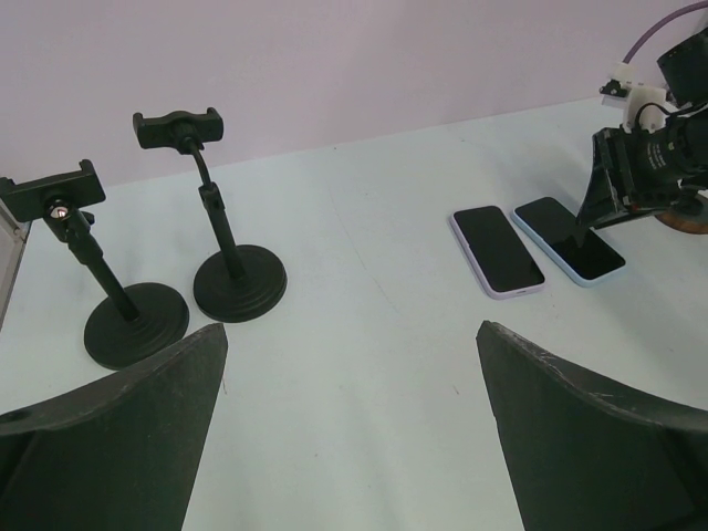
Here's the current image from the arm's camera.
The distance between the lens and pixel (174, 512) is 0.105 m.
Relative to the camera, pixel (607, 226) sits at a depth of 0.550 m.
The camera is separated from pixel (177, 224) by 0.604 m.
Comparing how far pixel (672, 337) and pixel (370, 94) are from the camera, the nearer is pixel (672, 337).
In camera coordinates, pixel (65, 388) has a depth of 0.444 m.
